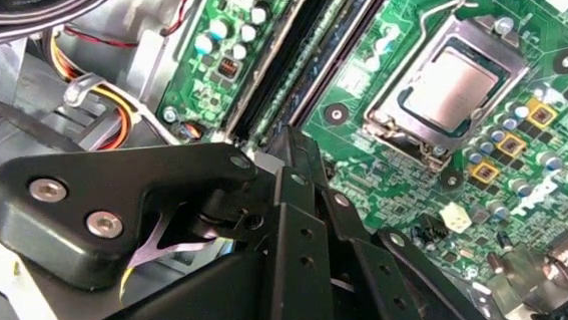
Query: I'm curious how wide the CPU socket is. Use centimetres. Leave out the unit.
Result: 6.8
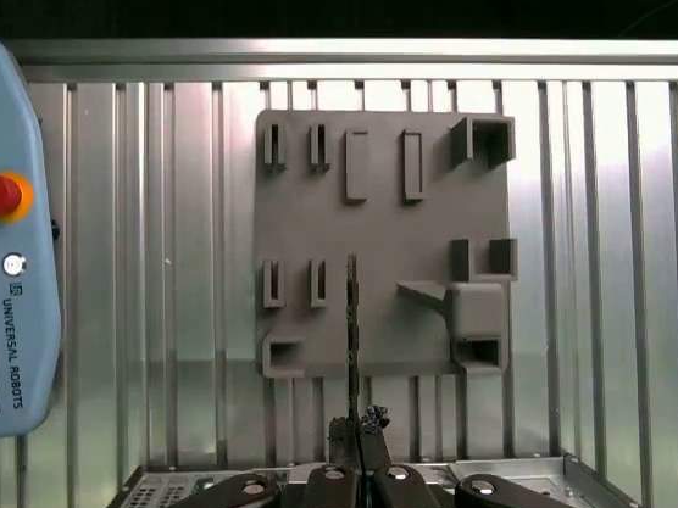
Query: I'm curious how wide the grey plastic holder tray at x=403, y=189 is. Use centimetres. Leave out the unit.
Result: 20.1
